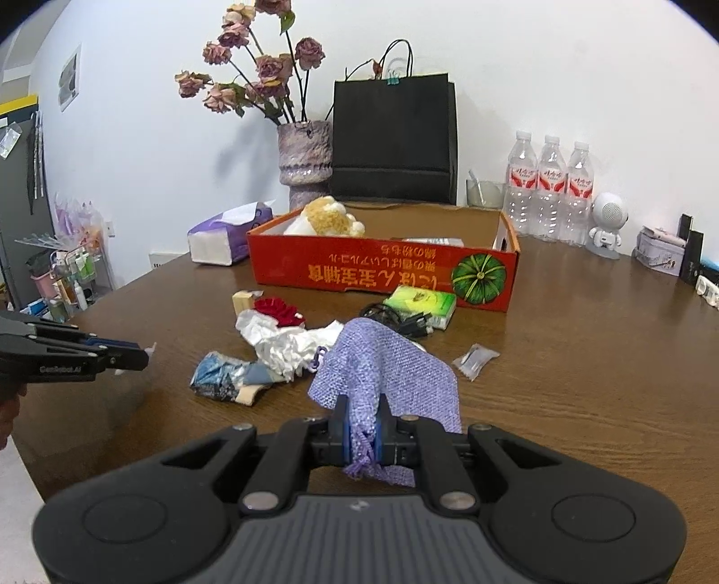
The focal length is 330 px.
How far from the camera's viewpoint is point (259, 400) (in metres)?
0.244

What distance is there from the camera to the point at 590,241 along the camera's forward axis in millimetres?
578

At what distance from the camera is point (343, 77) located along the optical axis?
64.3 cm

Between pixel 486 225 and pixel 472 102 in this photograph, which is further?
pixel 472 102

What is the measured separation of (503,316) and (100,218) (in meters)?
1.933

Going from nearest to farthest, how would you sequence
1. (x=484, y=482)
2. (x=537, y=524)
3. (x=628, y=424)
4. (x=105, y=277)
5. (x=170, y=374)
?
(x=537, y=524) → (x=484, y=482) → (x=628, y=424) → (x=170, y=374) → (x=105, y=277)

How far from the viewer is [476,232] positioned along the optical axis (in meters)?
0.523

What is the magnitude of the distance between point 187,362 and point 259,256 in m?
0.179

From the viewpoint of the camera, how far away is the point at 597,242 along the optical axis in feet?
1.834

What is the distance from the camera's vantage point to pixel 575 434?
0.195 m

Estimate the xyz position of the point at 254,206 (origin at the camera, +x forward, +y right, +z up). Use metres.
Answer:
(0.522, -0.179, 0.199)

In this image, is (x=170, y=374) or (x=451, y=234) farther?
(x=451, y=234)

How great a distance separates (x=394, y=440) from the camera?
0.093 metres

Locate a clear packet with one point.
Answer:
(474, 359)

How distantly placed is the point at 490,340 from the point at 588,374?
0.102 meters

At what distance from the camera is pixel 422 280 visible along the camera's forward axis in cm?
36.0

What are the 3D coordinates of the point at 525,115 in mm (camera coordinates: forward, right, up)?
(540, 347, 441)

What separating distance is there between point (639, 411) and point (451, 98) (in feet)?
1.991

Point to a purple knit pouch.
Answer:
[382, 359]
